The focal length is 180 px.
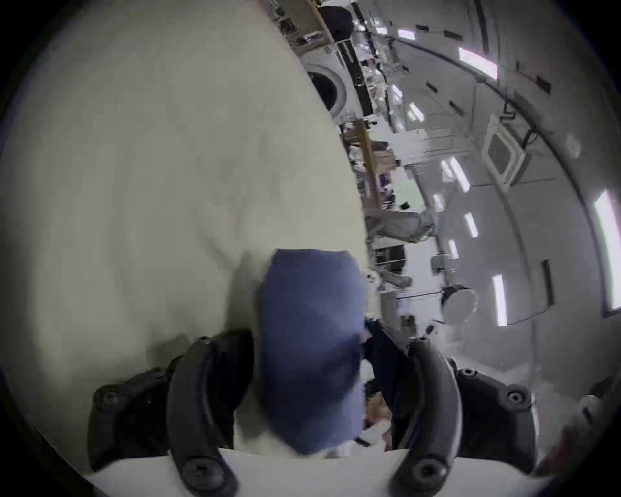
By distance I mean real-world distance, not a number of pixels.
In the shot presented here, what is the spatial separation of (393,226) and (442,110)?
7.275 m

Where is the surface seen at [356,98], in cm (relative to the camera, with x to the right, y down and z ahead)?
(29.8, -97.4, 90.8)

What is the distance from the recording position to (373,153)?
5.192 ft

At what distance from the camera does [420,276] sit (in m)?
5.023

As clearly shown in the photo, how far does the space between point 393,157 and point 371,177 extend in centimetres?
30.8

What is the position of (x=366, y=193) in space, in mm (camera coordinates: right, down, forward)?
(434, -430, 1349)

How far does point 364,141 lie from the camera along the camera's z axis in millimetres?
1215

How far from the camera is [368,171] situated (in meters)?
1.514

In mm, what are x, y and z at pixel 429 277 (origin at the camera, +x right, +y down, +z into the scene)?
(3679, 883, 4922)

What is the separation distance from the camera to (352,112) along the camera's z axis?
1017 mm

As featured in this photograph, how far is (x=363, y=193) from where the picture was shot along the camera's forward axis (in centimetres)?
136.9

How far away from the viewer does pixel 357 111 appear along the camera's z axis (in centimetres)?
100.5

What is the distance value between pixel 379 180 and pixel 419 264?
419.2 cm

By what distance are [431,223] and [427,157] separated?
250.04 inches

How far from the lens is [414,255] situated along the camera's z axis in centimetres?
514.9

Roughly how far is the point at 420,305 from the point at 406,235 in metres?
4.235

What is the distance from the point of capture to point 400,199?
15.607 feet
